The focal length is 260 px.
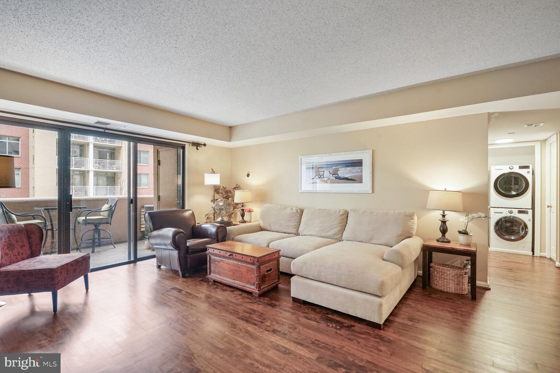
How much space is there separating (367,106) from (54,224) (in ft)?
14.9

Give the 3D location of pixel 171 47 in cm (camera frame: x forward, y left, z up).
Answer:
(221, 93, 119)

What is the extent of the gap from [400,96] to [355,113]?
24.0 inches

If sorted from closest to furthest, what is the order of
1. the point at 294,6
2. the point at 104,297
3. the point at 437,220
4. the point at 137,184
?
the point at 294,6
the point at 104,297
the point at 437,220
the point at 137,184

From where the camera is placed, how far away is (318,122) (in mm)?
4031

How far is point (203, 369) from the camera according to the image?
5.64ft

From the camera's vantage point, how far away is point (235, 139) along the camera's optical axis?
17.0 ft

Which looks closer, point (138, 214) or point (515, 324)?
point (515, 324)

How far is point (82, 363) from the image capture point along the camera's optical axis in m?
1.77

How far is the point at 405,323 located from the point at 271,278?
1.46 m

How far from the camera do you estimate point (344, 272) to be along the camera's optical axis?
243 centimetres

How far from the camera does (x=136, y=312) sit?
8.27 feet

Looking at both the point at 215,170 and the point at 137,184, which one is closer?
the point at 137,184

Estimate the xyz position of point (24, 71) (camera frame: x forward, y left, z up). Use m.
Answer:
(2.71, 2.67, 1.21)

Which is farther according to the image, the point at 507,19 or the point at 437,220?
the point at 437,220

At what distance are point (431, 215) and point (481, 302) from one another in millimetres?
1120

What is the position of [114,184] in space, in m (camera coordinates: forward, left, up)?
(4.08, 2.61, 0.03)

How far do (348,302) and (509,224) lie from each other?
450cm

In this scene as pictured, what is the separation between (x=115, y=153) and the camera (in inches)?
161

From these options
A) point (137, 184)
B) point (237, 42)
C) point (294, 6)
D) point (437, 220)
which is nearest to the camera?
point (294, 6)

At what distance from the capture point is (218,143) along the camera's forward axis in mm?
5367

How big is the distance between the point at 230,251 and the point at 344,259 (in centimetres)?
136

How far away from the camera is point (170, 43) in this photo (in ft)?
7.06
